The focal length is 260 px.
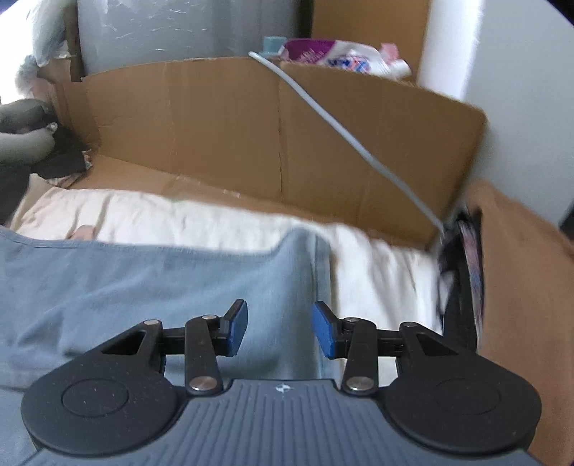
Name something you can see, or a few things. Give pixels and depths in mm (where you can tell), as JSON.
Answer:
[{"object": "grey cable", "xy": [339, 127]}, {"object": "printed plastic packet", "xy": [341, 57], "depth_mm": 274}, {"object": "cream sheet", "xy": [179, 215], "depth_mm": 366}]

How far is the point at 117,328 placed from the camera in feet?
0.700

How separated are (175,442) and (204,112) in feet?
1.300

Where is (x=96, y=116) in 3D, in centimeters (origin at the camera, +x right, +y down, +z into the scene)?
(-44.4, -29.3, 45.8)

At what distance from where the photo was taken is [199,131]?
0.372 metres

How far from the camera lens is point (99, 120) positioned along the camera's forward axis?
463 mm

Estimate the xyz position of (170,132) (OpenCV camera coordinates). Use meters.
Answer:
(-0.196, -0.186, 0.400)

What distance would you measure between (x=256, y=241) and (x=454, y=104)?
0.911 ft

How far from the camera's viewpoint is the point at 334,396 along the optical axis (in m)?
0.052

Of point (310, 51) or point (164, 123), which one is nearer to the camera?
point (310, 51)

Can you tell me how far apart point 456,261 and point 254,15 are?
1.524 feet

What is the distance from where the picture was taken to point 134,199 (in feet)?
1.271

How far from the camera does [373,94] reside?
22.5cm

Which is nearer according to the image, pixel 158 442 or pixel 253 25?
pixel 158 442

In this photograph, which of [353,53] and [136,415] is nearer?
[136,415]

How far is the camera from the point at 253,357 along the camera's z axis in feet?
0.649

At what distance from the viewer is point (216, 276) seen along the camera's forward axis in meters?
0.294

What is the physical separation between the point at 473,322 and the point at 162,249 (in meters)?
0.342
